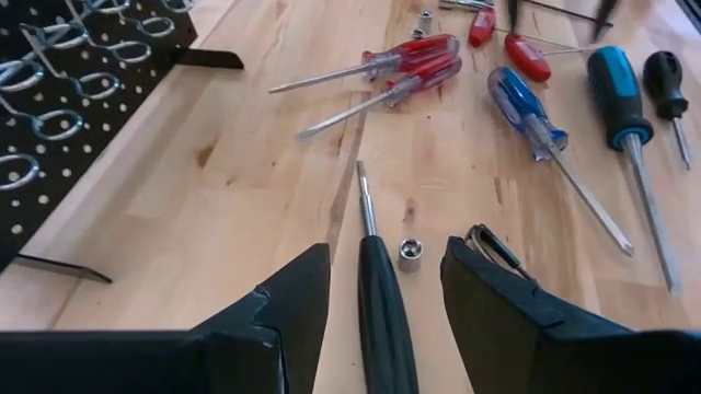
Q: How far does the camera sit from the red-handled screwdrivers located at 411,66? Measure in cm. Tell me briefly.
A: Estimated at 36.6 centimetres.
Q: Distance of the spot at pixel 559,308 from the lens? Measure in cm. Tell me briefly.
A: Estimated at 6.7 centimetres.
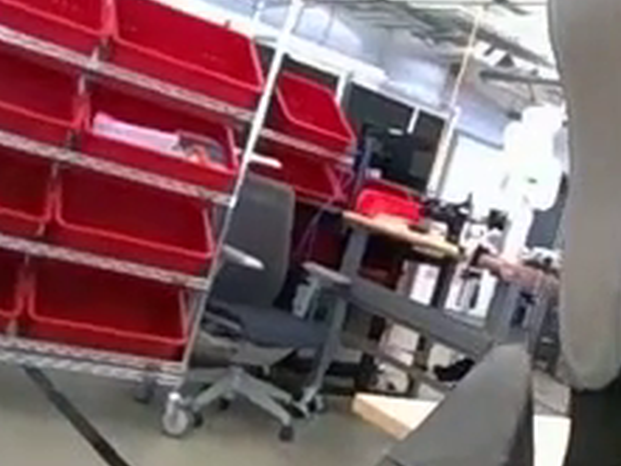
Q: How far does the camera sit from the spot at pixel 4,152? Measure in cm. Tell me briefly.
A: Estimated at 327.6 centimetres.
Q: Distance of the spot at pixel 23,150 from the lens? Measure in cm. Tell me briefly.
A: Estimated at 328.7 centimetres.
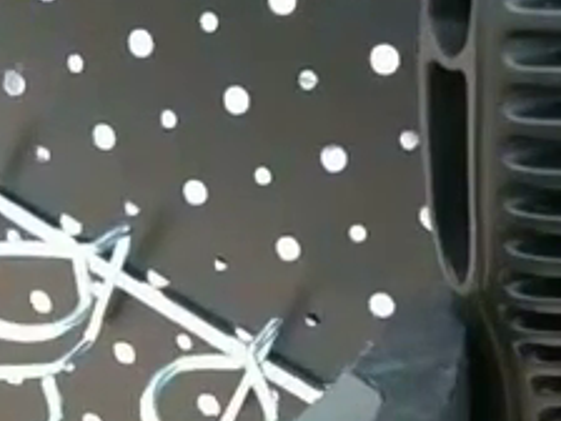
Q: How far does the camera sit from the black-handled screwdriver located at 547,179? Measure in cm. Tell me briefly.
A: Estimated at 7.1 centimetres.
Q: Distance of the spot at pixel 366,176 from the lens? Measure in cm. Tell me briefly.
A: Estimated at 18.8 centimetres.
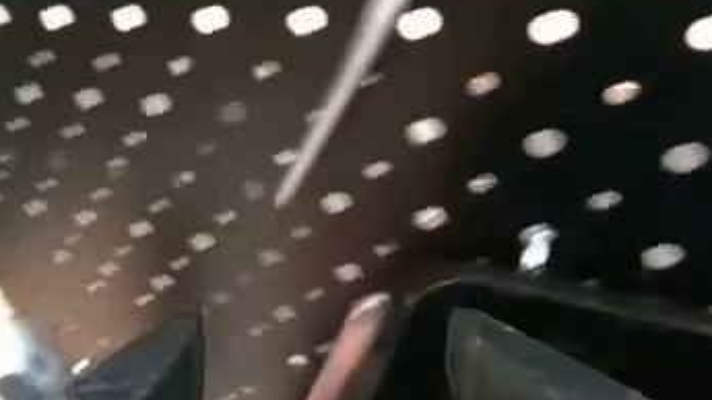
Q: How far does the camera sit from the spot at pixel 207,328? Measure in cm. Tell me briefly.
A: Estimated at 24.1 centimetres.
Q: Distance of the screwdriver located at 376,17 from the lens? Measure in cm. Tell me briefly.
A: Estimated at 13.1 centimetres.
